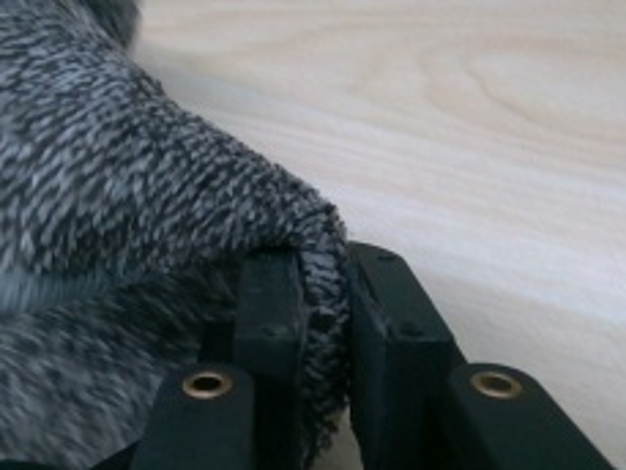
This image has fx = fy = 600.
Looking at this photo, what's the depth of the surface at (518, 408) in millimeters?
67 millimetres.

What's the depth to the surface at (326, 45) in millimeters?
191 millimetres.

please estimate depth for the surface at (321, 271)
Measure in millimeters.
95 millimetres.

